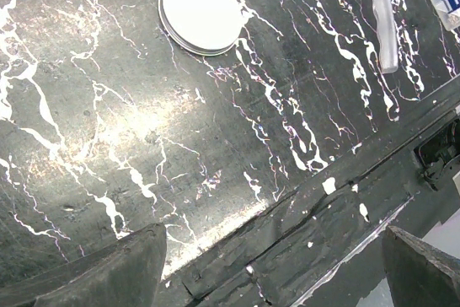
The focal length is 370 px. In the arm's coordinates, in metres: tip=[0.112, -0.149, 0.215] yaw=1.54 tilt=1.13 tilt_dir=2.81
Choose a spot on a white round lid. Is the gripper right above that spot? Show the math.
White round lid: pixel (201, 13)
Going straight down, the gripper lands at: (155, 240)
Error right in the image ≈ 0.029 m
Error up in the image ≈ 0.222 m
Image right, in the arm's axes = (cos(yaw), sin(yaw)) = (cos(1.54), sin(1.54)) = (0.031, 1.000)
Image up, in the arm's axes = (-sin(yaw), cos(yaw)) = (-1.000, 0.031)
Move = error right * image right + error up * image up = 0.029 * (0.031, 1.000) + 0.222 * (-1.000, 0.031) = (-0.221, 0.036) m
Target = tip + move = (0.112, -0.149) + (-0.221, 0.036) = (-0.109, -0.113) m
Length of the move = sqrt((-0.221)^2 + 0.036^2) = 0.224 m
Lined up (within 0.02 m)? 0.224 >= 0.02, so no
